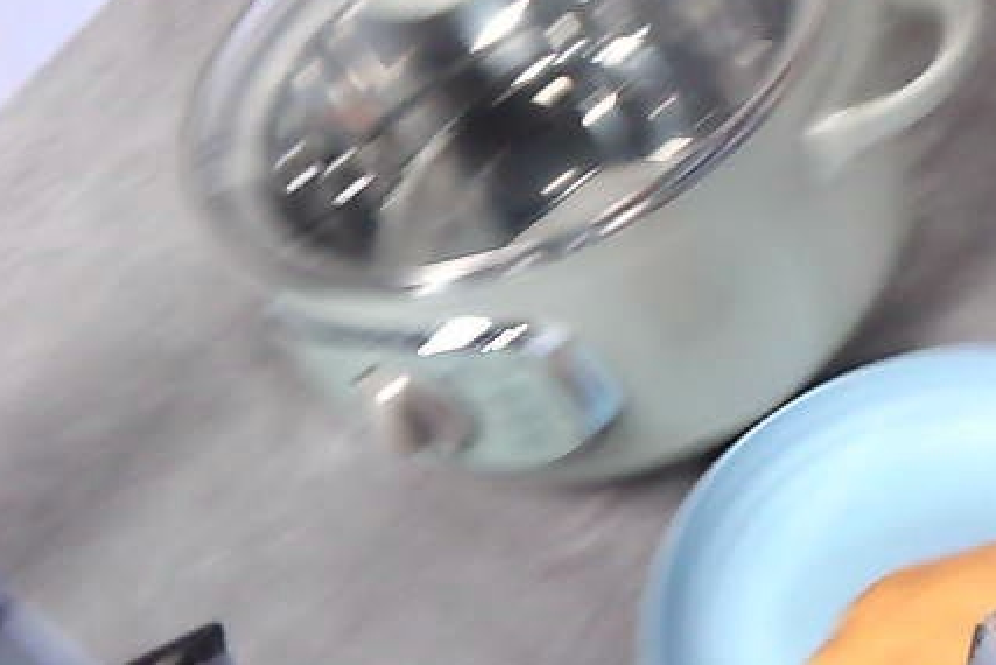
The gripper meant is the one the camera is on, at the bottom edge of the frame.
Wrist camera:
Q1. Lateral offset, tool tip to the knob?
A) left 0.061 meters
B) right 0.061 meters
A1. A

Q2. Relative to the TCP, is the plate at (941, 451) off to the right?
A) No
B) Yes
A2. B

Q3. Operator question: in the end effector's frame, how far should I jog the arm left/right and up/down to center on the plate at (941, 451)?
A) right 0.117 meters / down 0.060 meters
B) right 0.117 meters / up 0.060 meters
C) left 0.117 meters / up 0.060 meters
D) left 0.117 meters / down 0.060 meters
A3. A

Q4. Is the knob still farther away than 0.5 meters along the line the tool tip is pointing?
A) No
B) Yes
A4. A

